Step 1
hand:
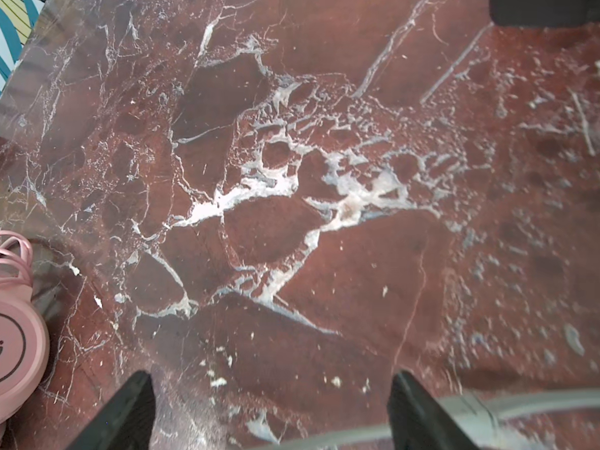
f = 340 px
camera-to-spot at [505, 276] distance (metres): 0.170
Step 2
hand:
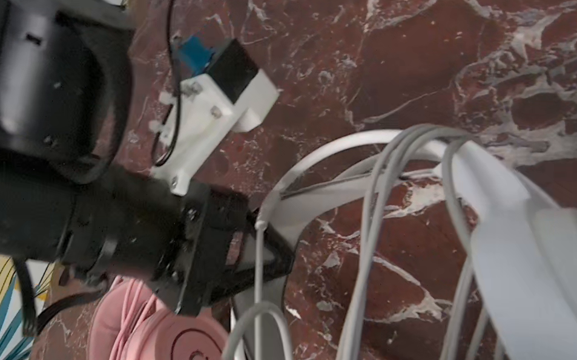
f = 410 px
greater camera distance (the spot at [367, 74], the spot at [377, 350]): spot at [367, 74]
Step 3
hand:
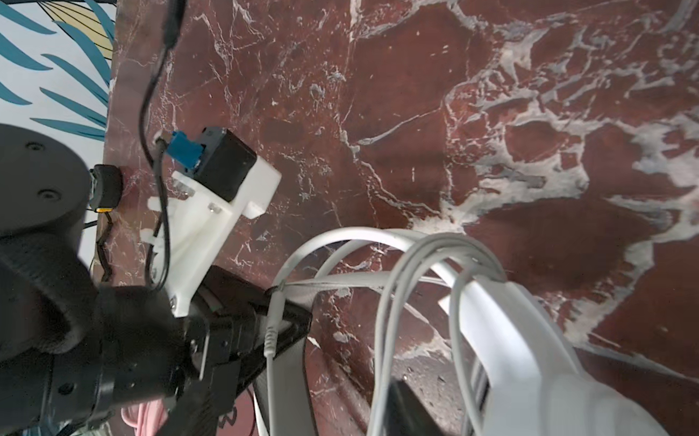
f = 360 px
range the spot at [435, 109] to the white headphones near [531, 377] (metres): 0.148
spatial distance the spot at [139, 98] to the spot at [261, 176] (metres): 0.376
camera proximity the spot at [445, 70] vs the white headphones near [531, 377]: white headphones near [531, 377]
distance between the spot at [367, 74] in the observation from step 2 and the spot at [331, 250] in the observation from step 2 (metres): 0.130
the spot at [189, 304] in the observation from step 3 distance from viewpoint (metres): 0.177
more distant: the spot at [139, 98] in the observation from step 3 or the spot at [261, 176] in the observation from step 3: spot at [139, 98] in the observation from step 3
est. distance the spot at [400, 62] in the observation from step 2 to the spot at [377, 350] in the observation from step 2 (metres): 0.192
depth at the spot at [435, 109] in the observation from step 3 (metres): 0.231
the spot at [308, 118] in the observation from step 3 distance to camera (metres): 0.288
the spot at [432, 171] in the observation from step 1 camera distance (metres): 0.193
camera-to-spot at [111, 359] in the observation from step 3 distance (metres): 0.154
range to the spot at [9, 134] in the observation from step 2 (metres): 0.149
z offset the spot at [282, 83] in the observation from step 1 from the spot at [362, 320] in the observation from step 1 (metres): 0.060
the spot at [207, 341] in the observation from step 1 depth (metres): 0.231
